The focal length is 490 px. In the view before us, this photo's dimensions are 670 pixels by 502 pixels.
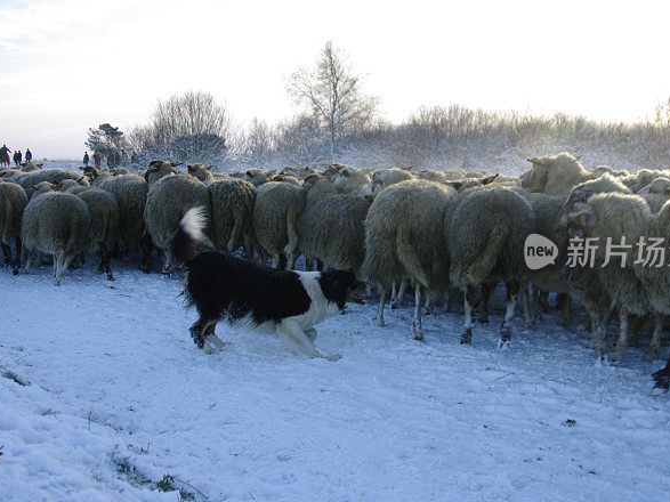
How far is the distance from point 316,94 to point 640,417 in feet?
121

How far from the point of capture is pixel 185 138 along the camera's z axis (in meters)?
34.4

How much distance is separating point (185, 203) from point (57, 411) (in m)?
5.96

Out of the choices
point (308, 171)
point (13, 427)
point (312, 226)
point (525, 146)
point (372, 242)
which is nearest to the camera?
point (13, 427)

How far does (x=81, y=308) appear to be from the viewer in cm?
738

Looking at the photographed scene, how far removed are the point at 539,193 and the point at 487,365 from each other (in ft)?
12.4

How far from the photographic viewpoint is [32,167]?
16.3 meters

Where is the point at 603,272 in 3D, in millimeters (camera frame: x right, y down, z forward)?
(3117, 245, 5794)

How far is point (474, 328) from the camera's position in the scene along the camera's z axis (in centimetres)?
731

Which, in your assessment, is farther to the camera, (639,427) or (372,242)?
(372,242)

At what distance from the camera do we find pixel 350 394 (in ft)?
15.8

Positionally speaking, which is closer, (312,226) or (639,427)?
(639,427)

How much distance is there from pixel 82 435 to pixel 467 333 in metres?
4.75

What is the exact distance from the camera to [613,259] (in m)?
5.68

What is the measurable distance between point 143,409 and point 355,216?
15.0 feet

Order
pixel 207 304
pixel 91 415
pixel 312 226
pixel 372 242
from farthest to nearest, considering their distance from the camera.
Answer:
pixel 312 226, pixel 372 242, pixel 207 304, pixel 91 415

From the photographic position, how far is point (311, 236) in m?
8.30

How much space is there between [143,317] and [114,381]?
2383 millimetres

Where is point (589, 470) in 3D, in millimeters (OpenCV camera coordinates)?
(1843, 1592, 3607)

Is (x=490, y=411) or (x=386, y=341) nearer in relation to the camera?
(x=490, y=411)

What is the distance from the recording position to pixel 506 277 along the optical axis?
6.42 meters

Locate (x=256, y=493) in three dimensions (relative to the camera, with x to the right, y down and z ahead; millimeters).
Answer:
(-506, 1555, 3127)

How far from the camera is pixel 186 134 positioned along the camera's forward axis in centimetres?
3482
